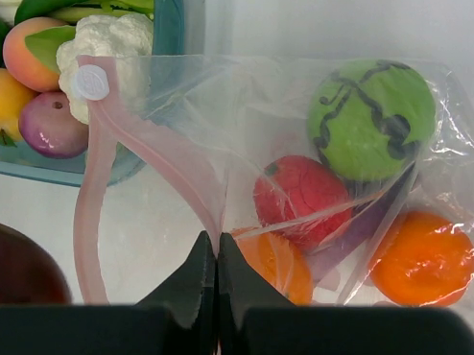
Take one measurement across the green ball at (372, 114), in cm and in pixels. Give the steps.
Actual size ≈ 8.8 cm
Endpoints: (326, 161), (416, 72)
Size in pixels = √((416 − 326)² + (161 − 72)²) = 127 px
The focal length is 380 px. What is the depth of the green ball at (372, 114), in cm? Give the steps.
Depth = focal length × actual size ÷ size in pixels = 380 × 8.8 ÷ 127 = 26.3 cm
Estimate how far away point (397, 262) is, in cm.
27.3
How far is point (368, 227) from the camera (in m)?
0.290
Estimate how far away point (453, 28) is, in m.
0.296
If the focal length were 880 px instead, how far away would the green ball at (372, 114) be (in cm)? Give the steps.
Depth = focal length × actual size ÷ size in pixels = 880 × 8.8 ÷ 127 = 61.0 cm
